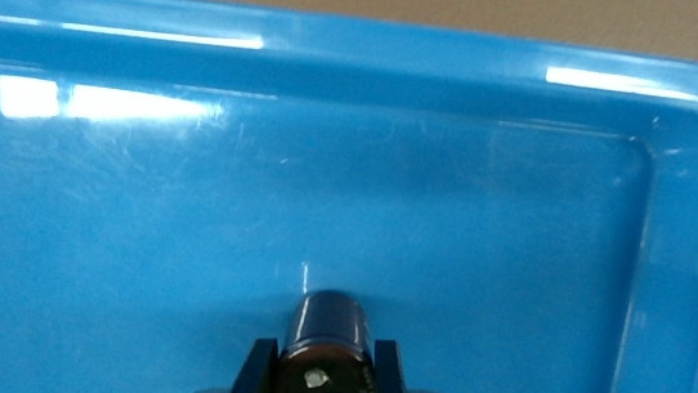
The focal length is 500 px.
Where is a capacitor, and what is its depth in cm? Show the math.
Pixel: (323, 380)
Opposite edges: (278, 365), (371, 365)
Apparent span = 371 - 278 = 93 px
Real span ≈ 2.7 cm
Distance = focal length * real span / apparent span = 500 * 2.7 / 93 = 14.5 cm
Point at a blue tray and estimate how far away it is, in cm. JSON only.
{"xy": [536, 211], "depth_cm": 18.7}
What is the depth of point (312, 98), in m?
0.175
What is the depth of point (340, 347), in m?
0.142
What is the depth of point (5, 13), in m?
0.139
